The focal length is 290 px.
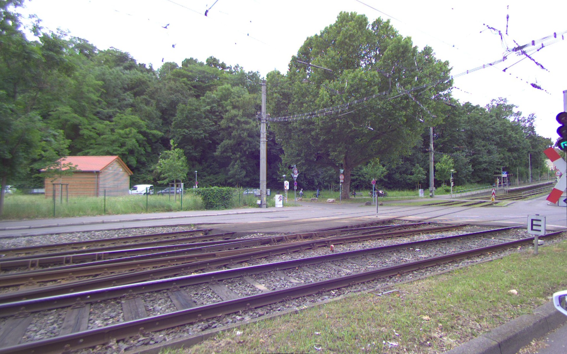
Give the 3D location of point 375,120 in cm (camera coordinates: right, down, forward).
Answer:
(892, -560, 2892)

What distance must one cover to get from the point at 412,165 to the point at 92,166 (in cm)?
4980

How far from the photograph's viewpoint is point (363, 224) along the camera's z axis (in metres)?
12.0

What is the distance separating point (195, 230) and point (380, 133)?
29.4m

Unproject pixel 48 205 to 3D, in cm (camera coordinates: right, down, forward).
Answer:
(-1507, 160, 1849)

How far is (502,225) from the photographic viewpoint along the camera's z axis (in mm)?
11708

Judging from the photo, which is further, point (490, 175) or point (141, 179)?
point (490, 175)

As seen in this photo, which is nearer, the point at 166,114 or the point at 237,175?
the point at 237,175

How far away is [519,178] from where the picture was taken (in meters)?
75.6

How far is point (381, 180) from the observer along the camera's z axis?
61.4 metres

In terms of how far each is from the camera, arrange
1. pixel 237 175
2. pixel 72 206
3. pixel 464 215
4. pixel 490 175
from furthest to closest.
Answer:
pixel 490 175
pixel 237 175
pixel 72 206
pixel 464 215

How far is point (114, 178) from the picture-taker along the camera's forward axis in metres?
33.1

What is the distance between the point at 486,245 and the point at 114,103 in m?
64.9

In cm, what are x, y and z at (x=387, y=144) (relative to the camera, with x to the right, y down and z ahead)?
(1284, -426, 3663)

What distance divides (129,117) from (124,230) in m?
46.8

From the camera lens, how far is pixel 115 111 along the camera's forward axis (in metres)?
54.7

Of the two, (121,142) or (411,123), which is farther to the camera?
(121,142)

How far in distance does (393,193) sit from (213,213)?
123ft

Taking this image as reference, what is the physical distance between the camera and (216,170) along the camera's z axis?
55141 mm

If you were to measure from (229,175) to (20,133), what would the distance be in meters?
38.8

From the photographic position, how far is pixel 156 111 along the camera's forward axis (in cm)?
5438

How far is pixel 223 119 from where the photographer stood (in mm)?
51319

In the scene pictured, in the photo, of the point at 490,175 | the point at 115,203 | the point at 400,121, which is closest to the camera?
the point at 115,203
